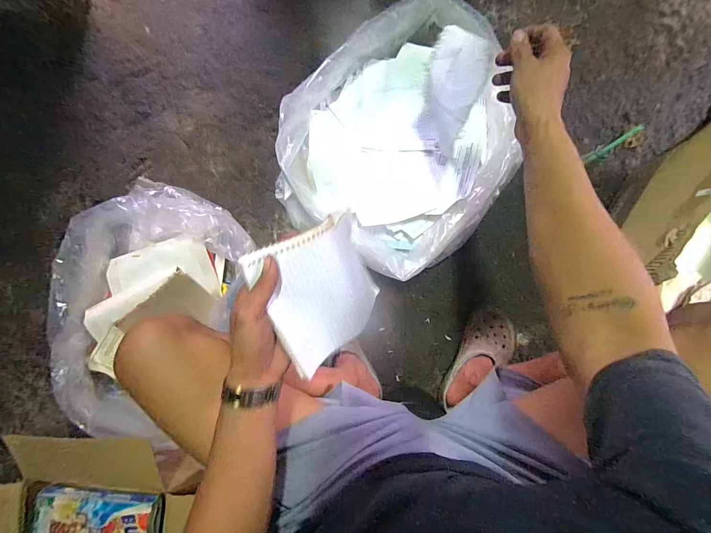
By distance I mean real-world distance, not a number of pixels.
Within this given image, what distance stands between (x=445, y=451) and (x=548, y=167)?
0.377 metres

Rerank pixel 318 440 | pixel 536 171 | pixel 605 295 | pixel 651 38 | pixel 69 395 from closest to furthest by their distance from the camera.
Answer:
pixel 605 295 → pixel 536 171 → pixel 318 440 → pixel 69 395 → pixel 651 38

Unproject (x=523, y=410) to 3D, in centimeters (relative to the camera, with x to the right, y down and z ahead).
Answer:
(24.2, 20.7, 46.4)

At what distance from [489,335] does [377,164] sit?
1.522 feet

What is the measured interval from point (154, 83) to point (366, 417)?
107.6cm

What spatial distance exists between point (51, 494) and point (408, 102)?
105.7 cm

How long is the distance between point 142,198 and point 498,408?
88.6 cm

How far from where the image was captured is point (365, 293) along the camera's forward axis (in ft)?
1.458

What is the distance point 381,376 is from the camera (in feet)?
2.503

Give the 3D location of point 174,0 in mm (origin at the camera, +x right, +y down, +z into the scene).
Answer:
(-521, -771, 934)

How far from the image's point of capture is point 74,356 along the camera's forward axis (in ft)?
2.403

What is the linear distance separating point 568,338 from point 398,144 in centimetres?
56.1

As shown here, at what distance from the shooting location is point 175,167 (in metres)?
0.906

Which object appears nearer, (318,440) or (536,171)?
(536,171)

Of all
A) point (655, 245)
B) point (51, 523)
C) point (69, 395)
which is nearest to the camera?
point (655, 245)

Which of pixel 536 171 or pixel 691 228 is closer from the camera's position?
pixel 536 171

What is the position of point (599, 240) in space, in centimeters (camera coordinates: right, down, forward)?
(23.3, -2.5, 30.8)

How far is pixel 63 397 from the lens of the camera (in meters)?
0.672

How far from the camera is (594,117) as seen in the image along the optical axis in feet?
2.586

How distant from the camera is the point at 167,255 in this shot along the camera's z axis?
80.3cm

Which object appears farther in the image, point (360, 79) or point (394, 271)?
point (360, 79)

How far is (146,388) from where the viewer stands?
395mm

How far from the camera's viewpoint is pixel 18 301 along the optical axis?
33.61 inches
